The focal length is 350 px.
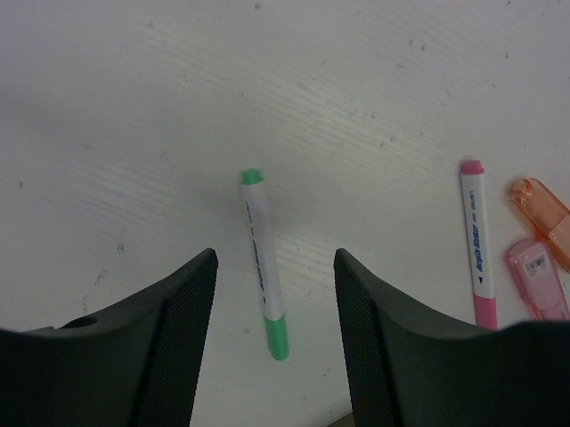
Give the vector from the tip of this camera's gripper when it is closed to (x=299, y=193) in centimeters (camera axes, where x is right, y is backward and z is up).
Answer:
(1.4, -5.8, 3.8)

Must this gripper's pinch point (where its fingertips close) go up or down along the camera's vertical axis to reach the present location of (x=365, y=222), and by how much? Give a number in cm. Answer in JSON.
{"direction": "up", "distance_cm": 2.0}

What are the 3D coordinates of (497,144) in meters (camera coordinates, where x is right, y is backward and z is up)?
(0.129, -0.214, 0.045)

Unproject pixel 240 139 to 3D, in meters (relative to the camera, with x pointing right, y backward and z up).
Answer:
(-0.028, -0.195, 0.043)

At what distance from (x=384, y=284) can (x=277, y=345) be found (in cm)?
13.8

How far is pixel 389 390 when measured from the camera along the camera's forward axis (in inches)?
2.77

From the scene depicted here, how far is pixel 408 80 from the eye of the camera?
0.651 feet

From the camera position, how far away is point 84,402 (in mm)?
59

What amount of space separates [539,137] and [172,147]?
224mm

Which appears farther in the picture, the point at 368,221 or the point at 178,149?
the point at 368,221

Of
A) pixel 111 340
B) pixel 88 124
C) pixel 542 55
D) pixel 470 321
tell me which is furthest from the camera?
pixel 470 321

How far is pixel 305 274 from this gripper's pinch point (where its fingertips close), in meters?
0.074

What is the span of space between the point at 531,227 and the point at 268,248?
17.3 centimetres

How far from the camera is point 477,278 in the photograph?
0.231m

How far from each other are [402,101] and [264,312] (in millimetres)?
153

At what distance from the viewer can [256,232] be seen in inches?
8.16

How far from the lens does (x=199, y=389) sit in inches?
9.03

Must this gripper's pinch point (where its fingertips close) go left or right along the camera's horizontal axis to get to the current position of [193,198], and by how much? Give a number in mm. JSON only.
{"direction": "left", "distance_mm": 47}

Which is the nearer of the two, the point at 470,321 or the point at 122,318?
the point at 122,318

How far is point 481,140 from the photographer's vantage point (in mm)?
212

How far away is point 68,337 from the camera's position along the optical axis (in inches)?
2.30

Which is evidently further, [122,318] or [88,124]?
[88,124]

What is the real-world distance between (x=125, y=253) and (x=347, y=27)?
18.0cm

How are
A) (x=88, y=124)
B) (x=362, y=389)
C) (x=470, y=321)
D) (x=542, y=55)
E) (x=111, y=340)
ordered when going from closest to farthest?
(x=111, y=340) → (x=362, y=389) → (x=88, y=124) → (x=542, y=55) → (x=470, y=321)

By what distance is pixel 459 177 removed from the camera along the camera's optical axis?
21.6 cm

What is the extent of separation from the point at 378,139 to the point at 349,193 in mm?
36

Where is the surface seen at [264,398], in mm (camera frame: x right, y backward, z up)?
(-18, -237, -125)
